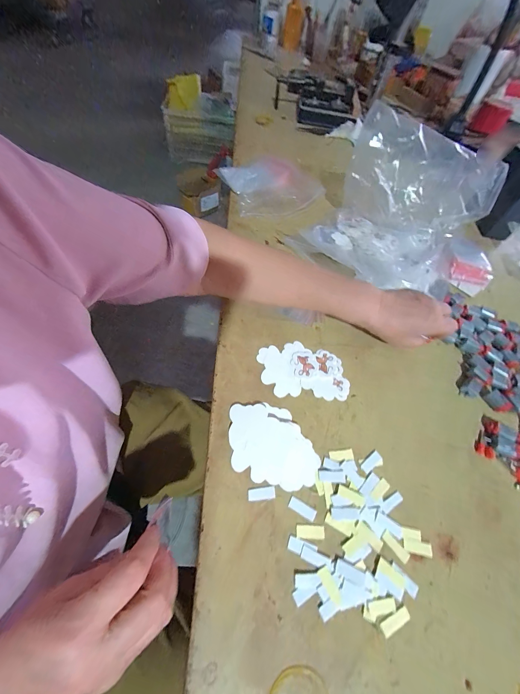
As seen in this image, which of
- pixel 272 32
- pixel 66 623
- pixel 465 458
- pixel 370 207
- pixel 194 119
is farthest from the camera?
pixel 194 119

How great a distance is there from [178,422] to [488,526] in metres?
0.399

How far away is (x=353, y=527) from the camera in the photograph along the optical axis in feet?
0.865

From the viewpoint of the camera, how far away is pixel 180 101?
1619 millimetres

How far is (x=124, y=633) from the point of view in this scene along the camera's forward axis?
0.180 metres

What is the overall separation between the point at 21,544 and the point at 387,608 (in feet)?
1.080

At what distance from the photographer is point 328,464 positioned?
0.295m

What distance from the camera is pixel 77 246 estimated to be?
219 millimetres

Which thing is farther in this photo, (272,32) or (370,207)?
(272,32)

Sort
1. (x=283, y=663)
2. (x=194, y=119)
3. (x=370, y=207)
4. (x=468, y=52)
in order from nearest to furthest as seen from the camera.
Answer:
(x=283, y=663) < (x=370, y=207) < (x=468, y=52) < (x=194, y=119)

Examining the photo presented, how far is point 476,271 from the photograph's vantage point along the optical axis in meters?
0.474

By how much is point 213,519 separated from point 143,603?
0.265 ft

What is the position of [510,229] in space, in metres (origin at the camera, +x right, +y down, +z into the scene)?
(0.530, -0.247, 0.553)

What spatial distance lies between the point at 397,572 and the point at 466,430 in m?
0.192

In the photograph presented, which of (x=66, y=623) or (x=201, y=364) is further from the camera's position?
(x=201, y=364)

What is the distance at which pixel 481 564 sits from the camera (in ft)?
0.850

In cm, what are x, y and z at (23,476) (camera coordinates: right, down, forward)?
(-20.7, 11.3, 22.9)

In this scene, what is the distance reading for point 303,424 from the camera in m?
0.318

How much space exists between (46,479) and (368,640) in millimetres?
323

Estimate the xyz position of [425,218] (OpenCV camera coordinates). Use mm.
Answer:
(316, -245, 499)

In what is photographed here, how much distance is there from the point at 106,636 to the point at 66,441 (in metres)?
0.166

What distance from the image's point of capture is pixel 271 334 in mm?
381
